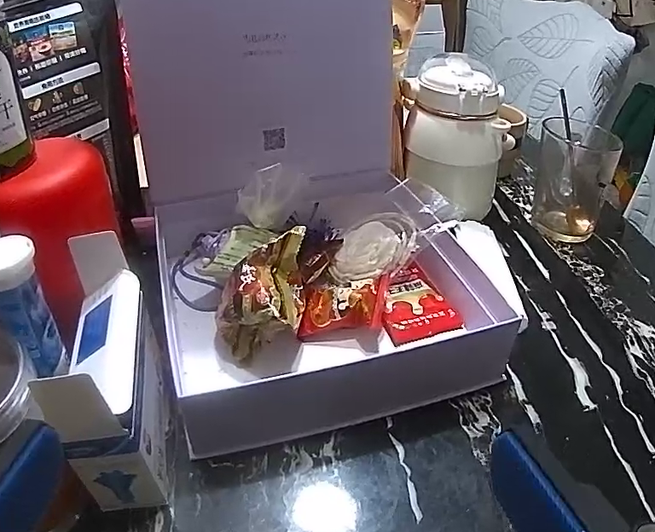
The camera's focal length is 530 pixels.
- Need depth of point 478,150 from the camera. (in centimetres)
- 45.5 cm
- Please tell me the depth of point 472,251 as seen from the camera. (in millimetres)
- 448 mm
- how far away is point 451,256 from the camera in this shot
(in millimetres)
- 404 mm
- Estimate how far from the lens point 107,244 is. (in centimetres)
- 29.1 cm
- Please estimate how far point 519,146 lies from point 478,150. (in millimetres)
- 171 mm
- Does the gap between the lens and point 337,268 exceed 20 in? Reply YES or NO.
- NO
